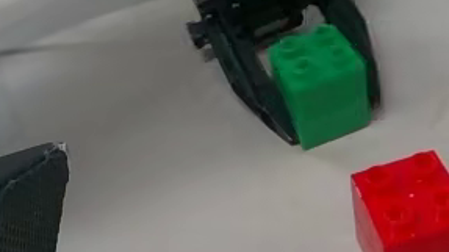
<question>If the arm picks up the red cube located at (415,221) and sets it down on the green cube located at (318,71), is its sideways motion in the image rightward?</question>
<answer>No.</answer>
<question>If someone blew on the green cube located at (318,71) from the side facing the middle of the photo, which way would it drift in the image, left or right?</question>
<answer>Right.</answer>
